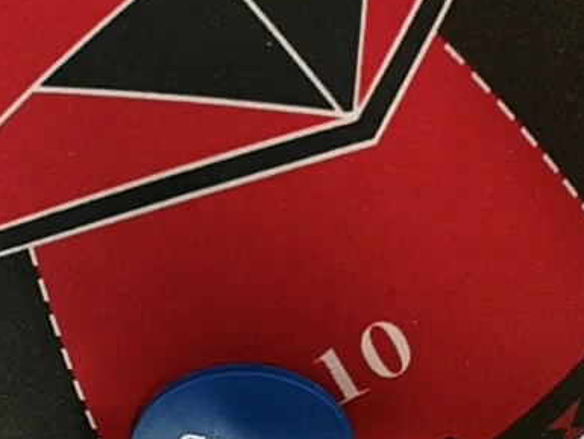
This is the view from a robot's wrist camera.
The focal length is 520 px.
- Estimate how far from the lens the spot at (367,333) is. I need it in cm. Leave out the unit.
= 10.0
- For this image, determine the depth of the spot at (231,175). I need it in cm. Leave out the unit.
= 9.2
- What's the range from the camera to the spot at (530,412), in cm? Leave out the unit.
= 10.9
